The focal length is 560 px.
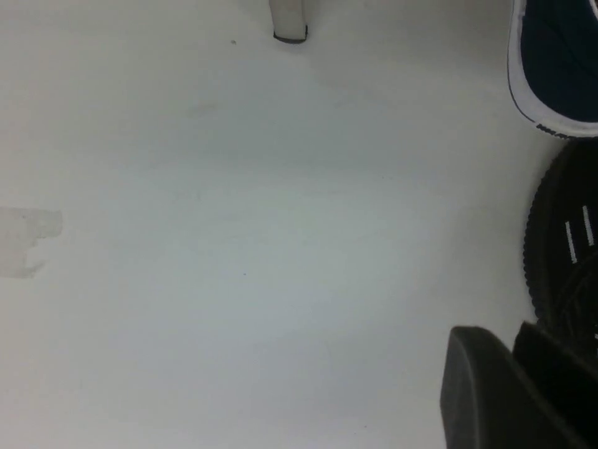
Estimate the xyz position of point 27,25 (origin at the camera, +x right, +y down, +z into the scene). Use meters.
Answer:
(-0.189, -0.138, 0.389)

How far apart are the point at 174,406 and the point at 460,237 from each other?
0.216 m

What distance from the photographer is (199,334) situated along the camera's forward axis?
36.5cm

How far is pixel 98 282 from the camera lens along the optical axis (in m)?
0.369

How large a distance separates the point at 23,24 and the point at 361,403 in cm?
34.5

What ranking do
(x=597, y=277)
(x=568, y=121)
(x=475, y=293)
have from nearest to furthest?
(x=568, y=121), (x=597, y=277), (x=475, y=293)

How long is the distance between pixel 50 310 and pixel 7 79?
16.2cm

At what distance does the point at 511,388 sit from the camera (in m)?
0.094

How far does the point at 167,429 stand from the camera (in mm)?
359

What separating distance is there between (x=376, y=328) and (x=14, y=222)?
25.1cm

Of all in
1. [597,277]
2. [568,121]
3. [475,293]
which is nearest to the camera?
[568,121]

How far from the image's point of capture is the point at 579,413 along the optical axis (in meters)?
0.094

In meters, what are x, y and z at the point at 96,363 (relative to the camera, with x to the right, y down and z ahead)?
(-0.132, 0.091, 0.364)

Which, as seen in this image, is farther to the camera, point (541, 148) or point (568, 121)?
point (541, 148)

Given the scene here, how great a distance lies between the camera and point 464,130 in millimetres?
380

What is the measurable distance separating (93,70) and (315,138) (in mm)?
160

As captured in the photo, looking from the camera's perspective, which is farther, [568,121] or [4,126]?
[4,126]

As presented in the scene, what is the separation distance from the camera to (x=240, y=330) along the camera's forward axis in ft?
1.199

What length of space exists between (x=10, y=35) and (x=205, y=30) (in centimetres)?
13.6

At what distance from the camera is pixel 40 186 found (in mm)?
377

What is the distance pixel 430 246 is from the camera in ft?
1.217

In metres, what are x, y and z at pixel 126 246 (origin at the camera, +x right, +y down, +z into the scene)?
(-0.115, 0.015, 0.372)
